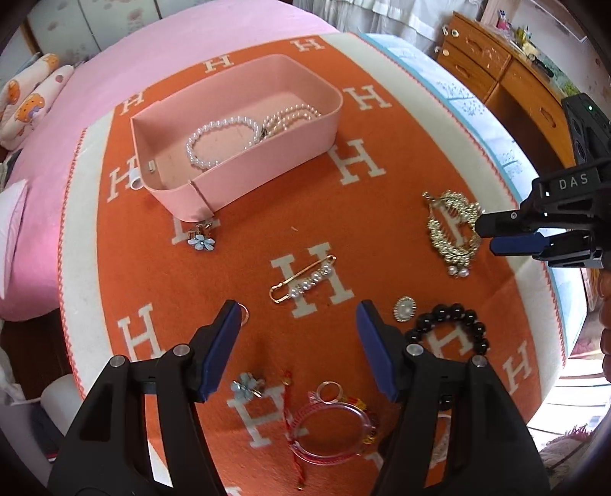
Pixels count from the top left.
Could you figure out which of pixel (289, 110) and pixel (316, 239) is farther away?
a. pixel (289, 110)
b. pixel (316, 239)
a.
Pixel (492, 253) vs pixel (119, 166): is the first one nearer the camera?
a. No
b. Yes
b.
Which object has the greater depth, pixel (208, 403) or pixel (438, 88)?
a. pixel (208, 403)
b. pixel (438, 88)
b.
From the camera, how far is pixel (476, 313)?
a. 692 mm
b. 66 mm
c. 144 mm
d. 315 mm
c.
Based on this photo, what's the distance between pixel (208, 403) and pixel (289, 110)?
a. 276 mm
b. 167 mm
a.
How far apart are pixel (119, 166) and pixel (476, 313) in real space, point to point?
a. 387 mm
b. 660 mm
a.
